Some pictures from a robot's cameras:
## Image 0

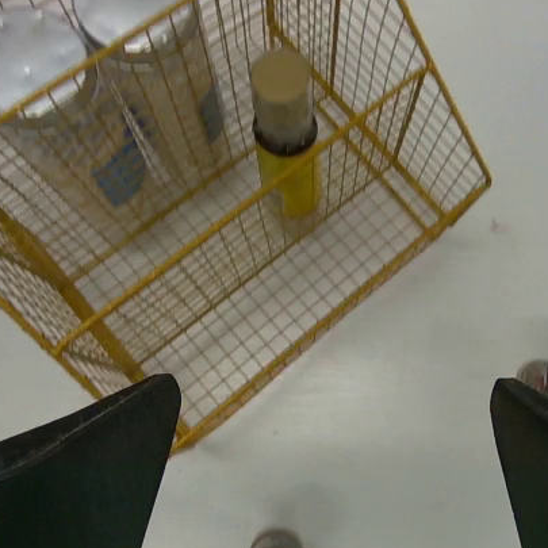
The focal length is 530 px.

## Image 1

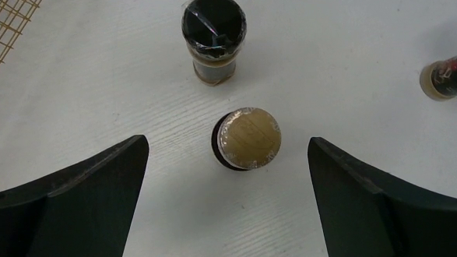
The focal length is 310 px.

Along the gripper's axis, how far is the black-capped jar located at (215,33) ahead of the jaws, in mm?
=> 72
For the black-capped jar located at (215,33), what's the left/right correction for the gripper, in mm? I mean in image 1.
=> 9 to the left
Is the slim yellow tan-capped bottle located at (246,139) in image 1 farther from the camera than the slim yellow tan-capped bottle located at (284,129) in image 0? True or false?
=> false
